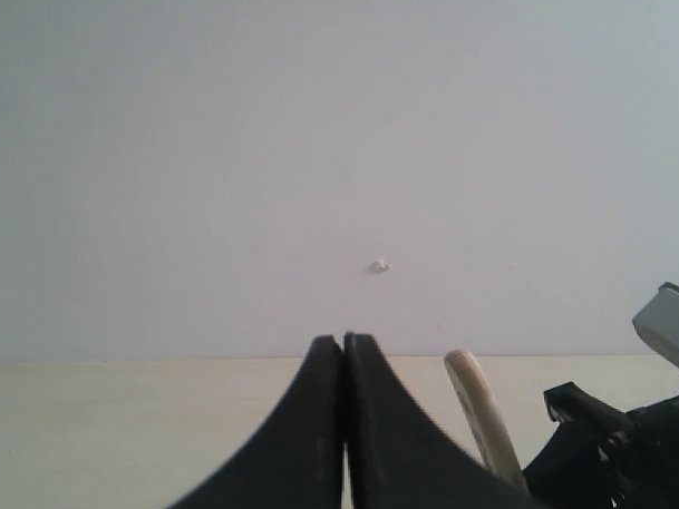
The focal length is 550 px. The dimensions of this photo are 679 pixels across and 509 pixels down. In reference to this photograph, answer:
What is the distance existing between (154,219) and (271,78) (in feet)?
0.733

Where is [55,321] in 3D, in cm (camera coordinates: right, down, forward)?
(-35.8, 8.4, 70.0)

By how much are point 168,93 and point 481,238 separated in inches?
16.82

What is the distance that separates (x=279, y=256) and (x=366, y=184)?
0.474 ft

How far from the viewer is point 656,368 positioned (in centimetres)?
76.1

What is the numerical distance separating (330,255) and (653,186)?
43.1 centimetres

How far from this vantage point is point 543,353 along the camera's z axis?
781mm

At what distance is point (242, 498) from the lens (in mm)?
64

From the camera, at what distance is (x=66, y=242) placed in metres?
0.671

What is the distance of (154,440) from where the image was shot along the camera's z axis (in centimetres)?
55.5

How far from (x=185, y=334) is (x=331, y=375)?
0.661 m

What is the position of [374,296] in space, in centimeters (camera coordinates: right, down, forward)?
(4.6, 5.6, 73.2)

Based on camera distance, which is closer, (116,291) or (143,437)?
(143,437)

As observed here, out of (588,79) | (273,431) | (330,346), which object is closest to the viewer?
(273,431)

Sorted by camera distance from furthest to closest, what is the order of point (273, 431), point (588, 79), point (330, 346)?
point (588, 79) > point (330, 346) > point (273, 431)

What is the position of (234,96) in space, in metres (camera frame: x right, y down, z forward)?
(-0.123, -0.186, 0.637)

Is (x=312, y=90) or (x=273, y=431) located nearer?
(x=273, y=431)

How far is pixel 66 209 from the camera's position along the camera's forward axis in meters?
0.659

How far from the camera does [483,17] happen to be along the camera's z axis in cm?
63.6

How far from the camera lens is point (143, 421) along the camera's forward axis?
0.587 metres

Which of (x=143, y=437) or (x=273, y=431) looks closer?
(x=273, y=431)

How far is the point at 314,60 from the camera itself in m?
0.633

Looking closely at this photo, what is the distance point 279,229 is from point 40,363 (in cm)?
34.5
